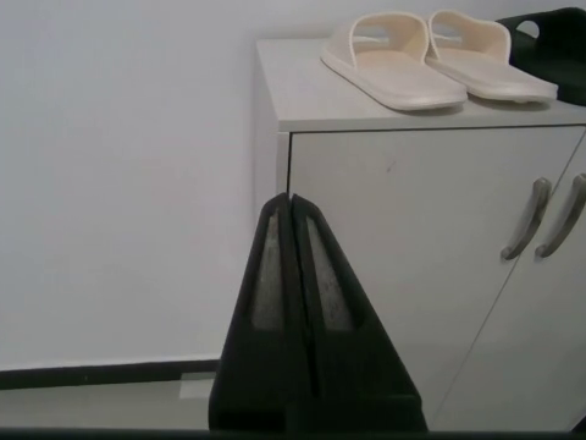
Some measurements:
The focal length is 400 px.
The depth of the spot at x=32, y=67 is 21.2 inches.
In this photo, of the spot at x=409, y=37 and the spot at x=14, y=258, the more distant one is the spot at x=14, y=258.
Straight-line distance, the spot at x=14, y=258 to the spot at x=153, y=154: 14.1 inches.
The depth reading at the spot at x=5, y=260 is 27.7 inches.
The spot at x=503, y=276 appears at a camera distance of 19.4 inches.
